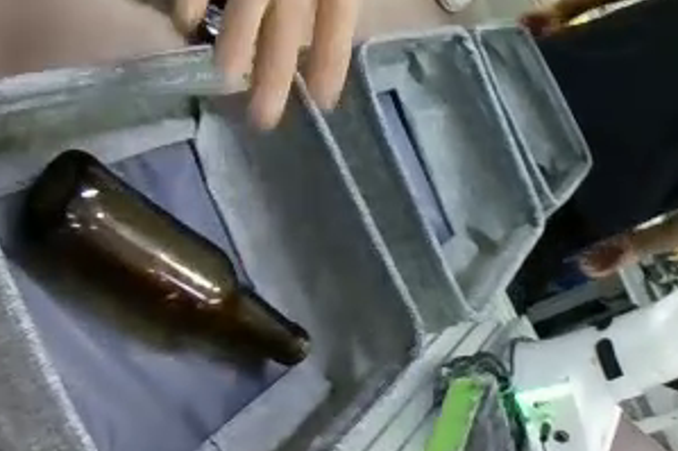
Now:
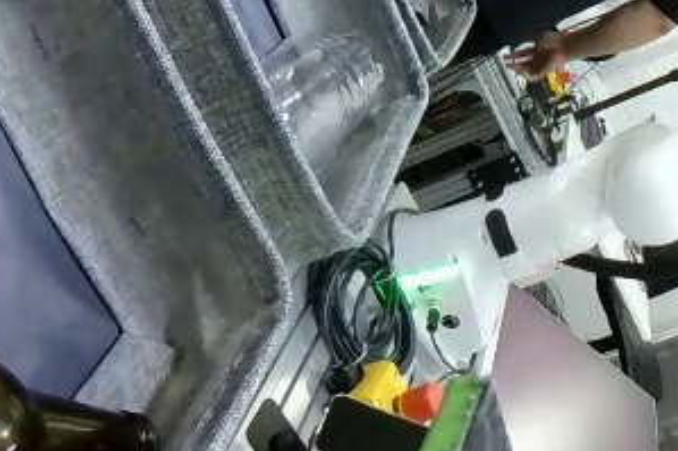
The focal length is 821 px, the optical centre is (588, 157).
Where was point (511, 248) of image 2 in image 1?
[617, 372]
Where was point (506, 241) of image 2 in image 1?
[613, 366]
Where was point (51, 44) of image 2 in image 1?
[254, 155]
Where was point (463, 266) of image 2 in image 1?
[574, 385]
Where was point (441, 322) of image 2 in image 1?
[552, 436]
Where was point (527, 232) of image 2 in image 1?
[631, 358]
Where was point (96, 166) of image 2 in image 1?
[283, 245]
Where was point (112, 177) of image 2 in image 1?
[294, 254]
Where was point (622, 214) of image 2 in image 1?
out of view
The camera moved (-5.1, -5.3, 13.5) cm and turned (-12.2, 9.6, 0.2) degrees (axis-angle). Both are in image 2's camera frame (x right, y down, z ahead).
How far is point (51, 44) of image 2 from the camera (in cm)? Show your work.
In image 1: (254, 155)
Lens distortion: too large to triangulate
Depth by eye ≈ 33.4 cm
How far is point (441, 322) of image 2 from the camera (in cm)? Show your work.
In image 1: (552, 436)
Lens distortion: too large to triangulate
Depth by eye ≈ 99.0 cm
